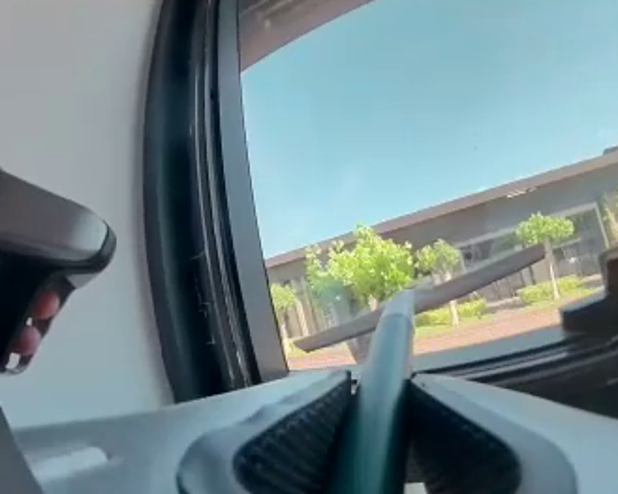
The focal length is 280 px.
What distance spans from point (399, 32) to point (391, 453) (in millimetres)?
483

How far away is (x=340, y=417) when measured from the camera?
0.305 ft

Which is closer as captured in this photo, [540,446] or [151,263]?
[540,446]

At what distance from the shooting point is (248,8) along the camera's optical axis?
49.7cm

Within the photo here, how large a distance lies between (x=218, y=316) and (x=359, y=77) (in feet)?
1.227

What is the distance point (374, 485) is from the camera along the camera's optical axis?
0.070m

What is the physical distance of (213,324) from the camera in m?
0.311

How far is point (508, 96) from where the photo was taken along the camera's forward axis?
10.64 inches

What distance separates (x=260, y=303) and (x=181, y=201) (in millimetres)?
153

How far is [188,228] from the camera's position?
0.333 m

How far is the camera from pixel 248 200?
38.2cm

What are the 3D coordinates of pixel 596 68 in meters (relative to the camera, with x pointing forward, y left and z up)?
(0.203, -0.343, 0.229)

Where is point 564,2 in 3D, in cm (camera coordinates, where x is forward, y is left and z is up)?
(21.3, -32.7, 34.5)

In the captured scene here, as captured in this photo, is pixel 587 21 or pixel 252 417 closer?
pixel 252 417

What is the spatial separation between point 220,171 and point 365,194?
18.5 cm

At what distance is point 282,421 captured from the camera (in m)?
0.068

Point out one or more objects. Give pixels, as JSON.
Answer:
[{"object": "squeegee blade", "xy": [429, 290]}]

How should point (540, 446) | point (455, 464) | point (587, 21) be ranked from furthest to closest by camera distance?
point (587, 21) > point (455, 464) > point (540, 446)
